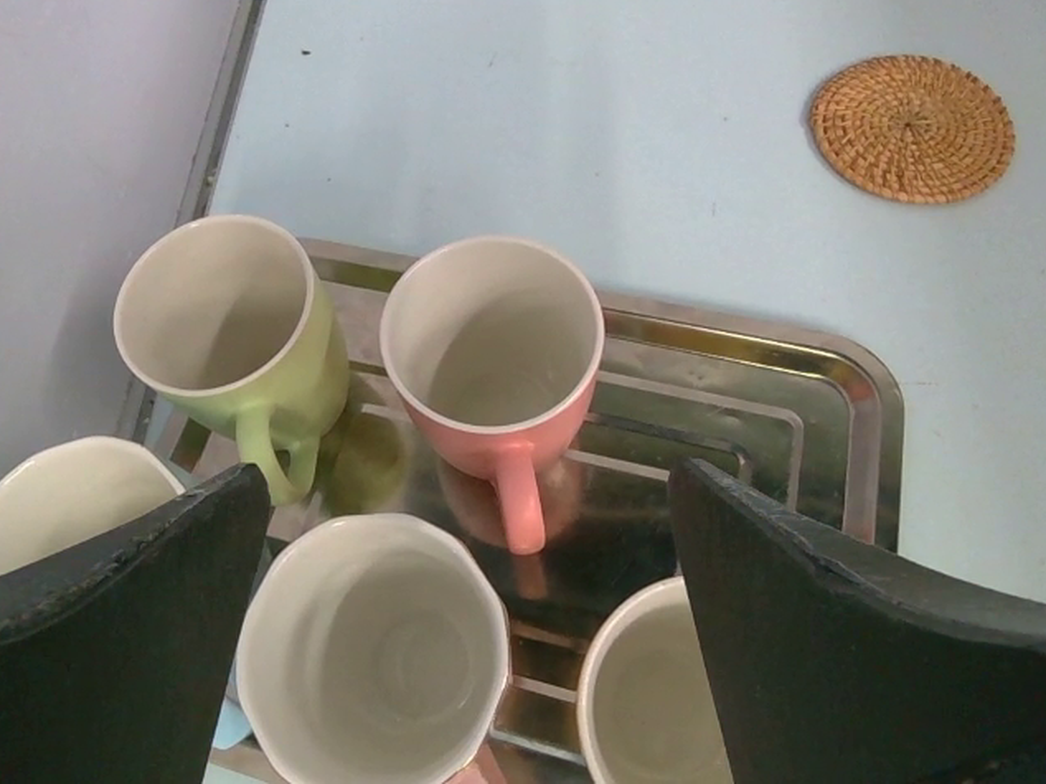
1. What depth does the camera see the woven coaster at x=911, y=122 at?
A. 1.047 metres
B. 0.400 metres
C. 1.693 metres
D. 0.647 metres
B
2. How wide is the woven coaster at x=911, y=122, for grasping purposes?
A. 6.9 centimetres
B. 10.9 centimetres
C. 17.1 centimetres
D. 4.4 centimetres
B
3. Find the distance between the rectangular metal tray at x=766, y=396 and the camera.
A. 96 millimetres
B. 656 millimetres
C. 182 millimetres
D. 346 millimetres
D
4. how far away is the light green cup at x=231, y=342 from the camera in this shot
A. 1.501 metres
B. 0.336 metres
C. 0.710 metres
B
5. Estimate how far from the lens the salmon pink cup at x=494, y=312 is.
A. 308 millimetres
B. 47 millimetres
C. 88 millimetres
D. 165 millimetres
A
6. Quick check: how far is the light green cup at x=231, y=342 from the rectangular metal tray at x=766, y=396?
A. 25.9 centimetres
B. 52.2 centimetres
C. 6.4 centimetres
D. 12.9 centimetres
A
